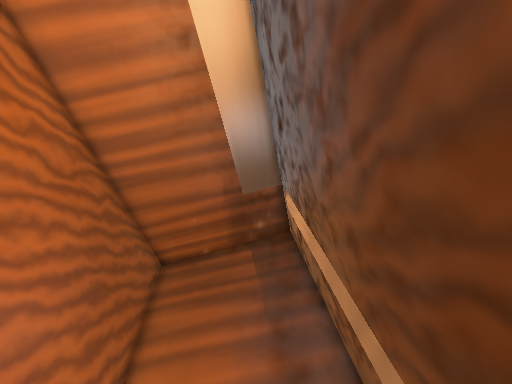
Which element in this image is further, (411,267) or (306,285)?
(306,285)

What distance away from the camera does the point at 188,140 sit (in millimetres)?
447

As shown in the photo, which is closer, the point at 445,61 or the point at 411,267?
the point at 445,61

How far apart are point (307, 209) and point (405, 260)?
212 millimetres

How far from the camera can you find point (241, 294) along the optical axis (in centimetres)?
45.6

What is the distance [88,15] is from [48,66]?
0.111 m

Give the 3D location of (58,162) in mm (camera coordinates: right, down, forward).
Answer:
(-320, -48, 344)

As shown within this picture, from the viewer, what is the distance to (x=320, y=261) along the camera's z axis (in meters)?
0.350

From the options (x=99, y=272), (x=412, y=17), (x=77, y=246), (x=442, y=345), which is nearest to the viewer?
(x=412, y=17)

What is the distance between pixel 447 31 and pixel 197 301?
1.727ft

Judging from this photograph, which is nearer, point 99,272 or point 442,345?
point 442,345

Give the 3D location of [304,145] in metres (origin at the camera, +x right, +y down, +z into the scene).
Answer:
(0.062, -0.060, 0.273)

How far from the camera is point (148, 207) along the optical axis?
0.502 metres

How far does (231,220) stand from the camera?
55.3 cm

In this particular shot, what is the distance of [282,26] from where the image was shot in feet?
0.783

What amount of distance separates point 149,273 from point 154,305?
76 mm

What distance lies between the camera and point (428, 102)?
3.57 inches

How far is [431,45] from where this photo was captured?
8.3cm

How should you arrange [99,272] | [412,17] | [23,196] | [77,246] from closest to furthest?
[412,17] → [23,196] → [77,246] → [99,272]

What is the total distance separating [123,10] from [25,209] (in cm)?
33.2

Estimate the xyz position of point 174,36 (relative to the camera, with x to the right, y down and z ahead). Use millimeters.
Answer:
(-140, -267, 365)

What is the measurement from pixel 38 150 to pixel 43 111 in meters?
0.075

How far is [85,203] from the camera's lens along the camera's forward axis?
377 mm
